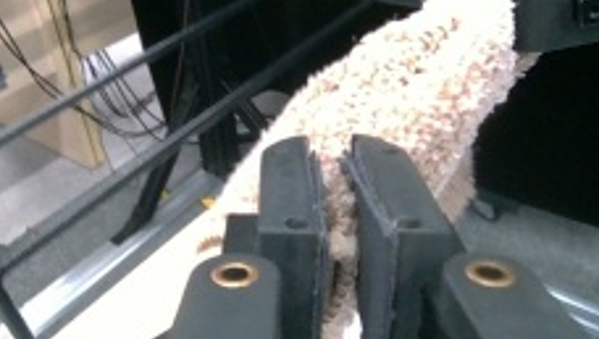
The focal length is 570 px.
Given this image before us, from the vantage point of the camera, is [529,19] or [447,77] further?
[529,19]

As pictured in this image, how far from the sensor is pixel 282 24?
1.40m

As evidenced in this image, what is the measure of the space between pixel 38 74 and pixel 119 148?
413 millimetres

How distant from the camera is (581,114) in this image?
3.729 ft

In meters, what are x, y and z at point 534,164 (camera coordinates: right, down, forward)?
(0.509, -0.012, 1.263)

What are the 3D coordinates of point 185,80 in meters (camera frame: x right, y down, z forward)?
(-0.290, -0.227, 1.426)

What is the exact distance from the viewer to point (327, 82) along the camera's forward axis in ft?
0.40

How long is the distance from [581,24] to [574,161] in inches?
46.03

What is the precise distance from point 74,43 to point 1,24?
0.21 metres

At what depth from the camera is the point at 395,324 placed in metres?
0.08

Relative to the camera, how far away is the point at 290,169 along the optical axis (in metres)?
0.09

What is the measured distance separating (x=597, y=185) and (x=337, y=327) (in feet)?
4.19

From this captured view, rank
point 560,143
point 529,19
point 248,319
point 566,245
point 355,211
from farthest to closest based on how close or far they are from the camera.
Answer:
1. point 566,245
2. point 560,143
3. point 529,19
4. point 355,211
5. point 248,319

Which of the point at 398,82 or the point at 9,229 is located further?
the point at 9,229

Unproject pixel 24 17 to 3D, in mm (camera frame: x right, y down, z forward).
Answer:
(-660, -366, 1324)

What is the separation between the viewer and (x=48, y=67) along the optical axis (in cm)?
142.3

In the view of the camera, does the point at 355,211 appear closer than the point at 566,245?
Yes

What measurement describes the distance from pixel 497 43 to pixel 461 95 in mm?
24

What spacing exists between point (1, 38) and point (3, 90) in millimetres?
135

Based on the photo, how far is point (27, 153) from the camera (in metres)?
1.72

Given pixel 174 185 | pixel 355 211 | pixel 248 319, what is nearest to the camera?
pixel 248 319

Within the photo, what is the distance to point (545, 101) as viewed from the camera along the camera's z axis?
116.1 cm

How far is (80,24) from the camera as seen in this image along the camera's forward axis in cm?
146.3
